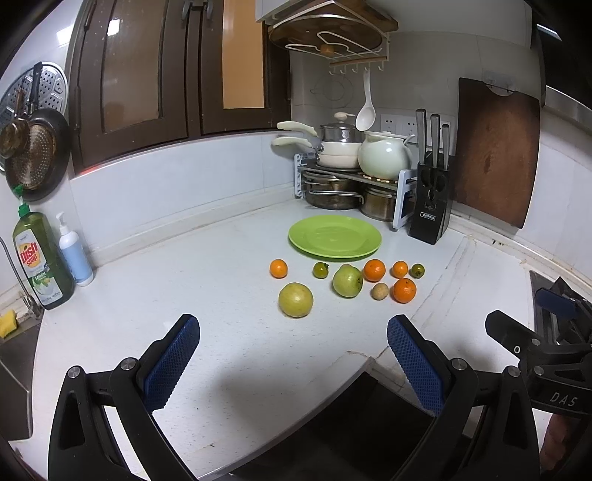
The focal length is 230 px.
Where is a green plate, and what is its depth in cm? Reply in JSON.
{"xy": [325, 236], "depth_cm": 54.8}
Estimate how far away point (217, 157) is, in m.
0.595
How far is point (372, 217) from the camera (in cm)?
65.8
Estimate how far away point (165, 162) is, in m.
0.502
